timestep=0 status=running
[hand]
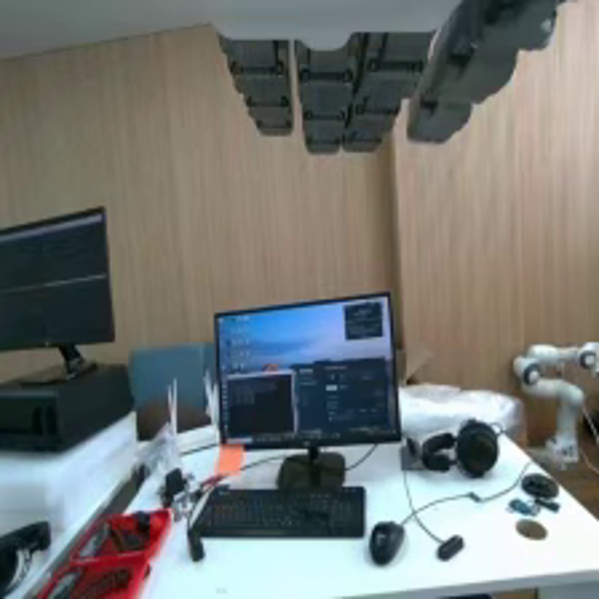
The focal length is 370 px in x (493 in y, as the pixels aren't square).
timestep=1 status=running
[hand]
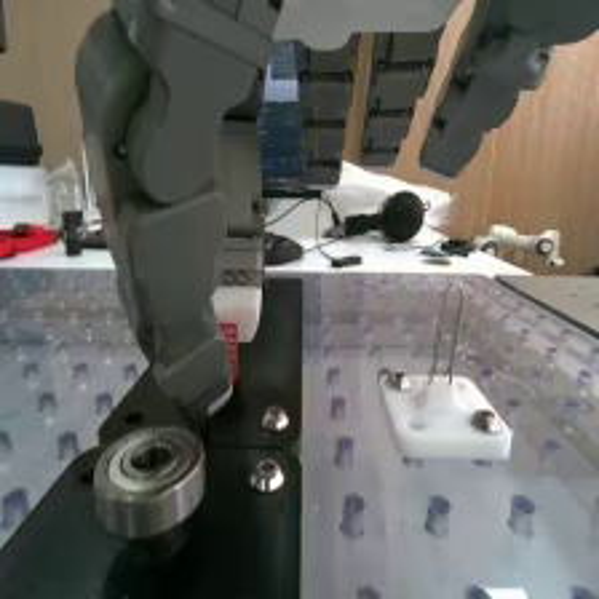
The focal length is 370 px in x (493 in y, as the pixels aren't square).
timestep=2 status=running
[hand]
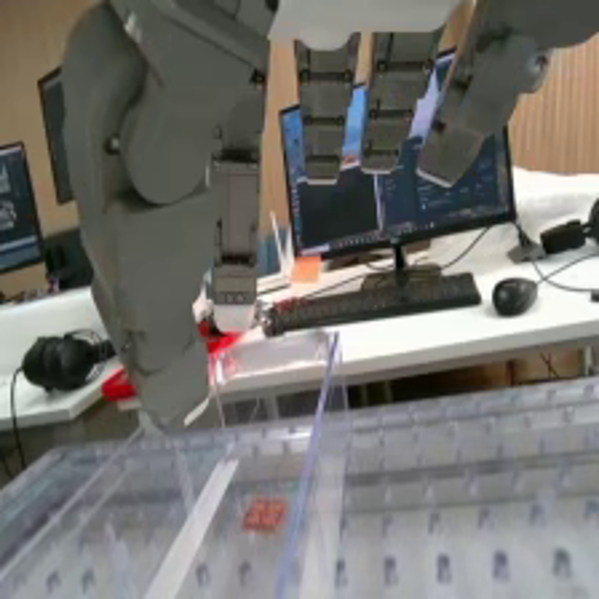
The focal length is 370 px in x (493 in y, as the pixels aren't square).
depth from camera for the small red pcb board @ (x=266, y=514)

224 millimeters

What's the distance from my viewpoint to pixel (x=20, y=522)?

275 millimeters

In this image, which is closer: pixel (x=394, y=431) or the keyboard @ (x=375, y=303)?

Pixel (x=394, y=431)

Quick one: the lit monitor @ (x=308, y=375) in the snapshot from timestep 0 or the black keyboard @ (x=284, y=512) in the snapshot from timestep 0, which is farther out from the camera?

The lit monitor

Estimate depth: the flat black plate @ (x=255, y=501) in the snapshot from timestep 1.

97 millimeters

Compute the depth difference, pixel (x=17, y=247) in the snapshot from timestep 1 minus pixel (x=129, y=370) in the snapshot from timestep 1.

575 millimeters

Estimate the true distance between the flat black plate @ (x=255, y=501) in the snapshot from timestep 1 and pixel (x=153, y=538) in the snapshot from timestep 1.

26 millimeters

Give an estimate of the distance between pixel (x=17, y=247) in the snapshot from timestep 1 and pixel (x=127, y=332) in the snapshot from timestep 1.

729 millimeters

